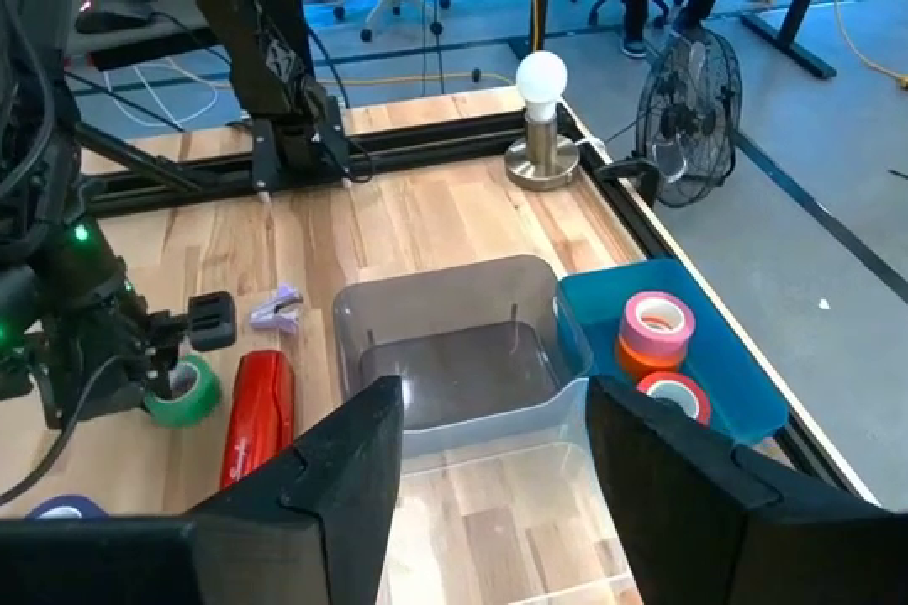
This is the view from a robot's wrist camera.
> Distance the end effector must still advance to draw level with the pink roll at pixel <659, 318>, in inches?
14.5
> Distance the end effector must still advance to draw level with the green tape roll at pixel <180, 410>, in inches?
12.3
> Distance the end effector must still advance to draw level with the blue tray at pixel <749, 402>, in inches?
11.3
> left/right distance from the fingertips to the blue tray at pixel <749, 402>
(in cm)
right 23.2
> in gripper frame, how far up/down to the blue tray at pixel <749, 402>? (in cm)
down 17.5
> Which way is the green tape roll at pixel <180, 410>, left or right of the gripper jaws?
left
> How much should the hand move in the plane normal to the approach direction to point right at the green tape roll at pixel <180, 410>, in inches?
left 9.8 and down 7.9
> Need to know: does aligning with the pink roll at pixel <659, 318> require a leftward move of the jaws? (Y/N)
N
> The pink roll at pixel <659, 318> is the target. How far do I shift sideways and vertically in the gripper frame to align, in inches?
right 7.2 and down 5.3
